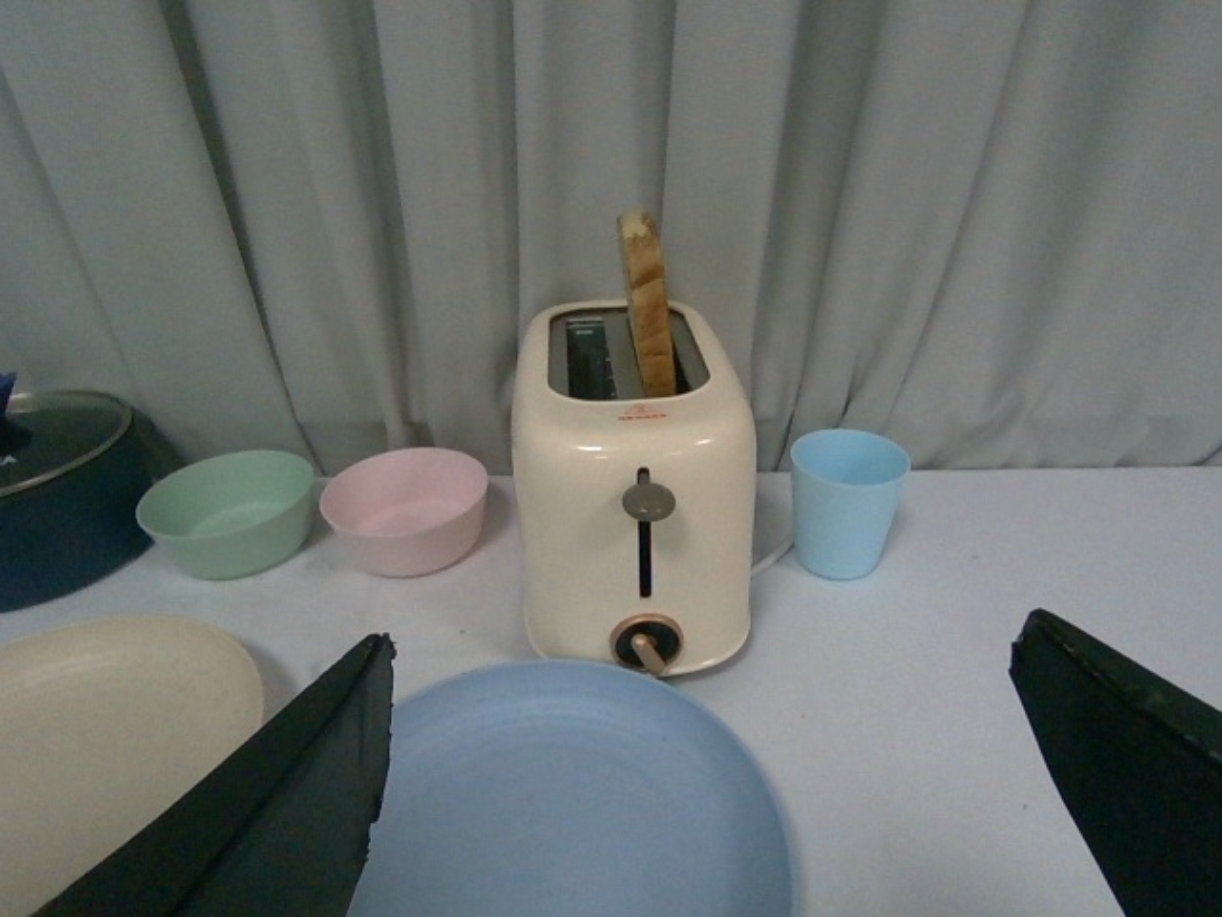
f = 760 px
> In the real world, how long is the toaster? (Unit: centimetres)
18
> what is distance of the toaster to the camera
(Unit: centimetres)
36
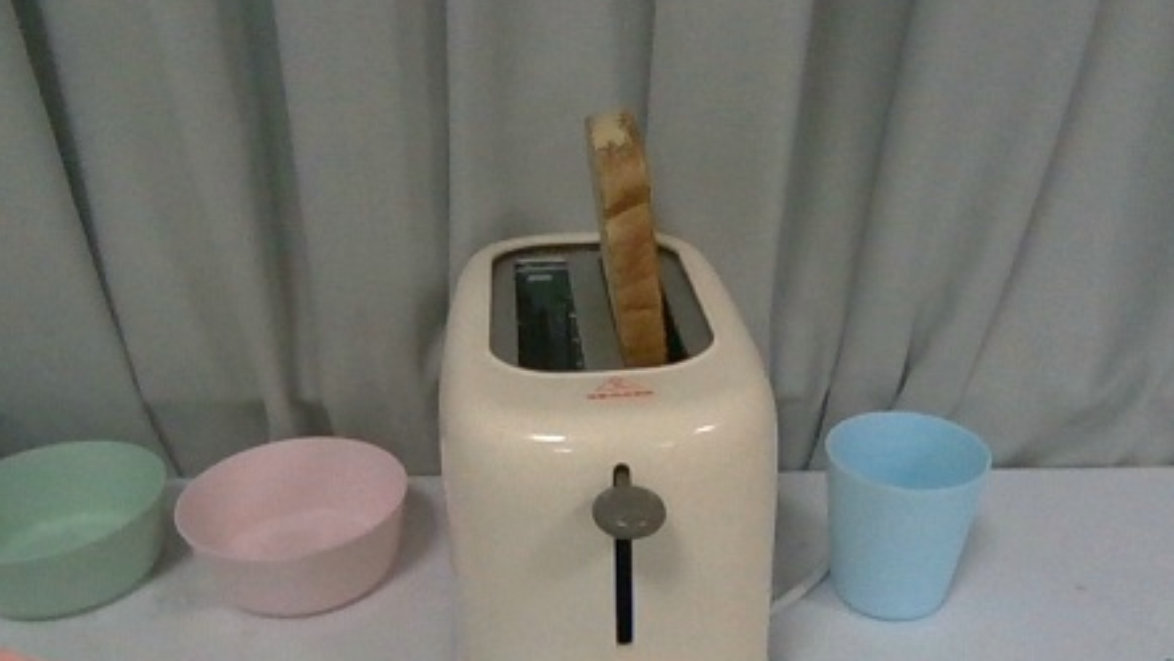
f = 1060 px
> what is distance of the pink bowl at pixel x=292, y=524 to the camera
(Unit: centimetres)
59
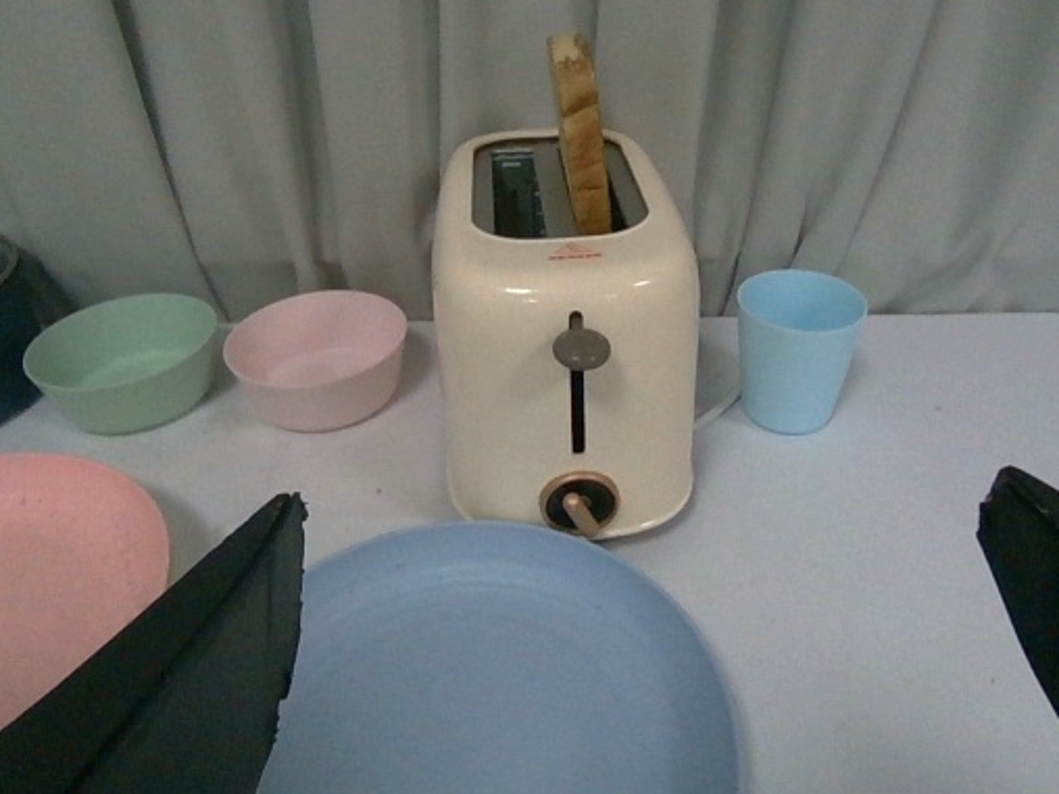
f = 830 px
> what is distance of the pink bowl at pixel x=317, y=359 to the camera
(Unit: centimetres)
59
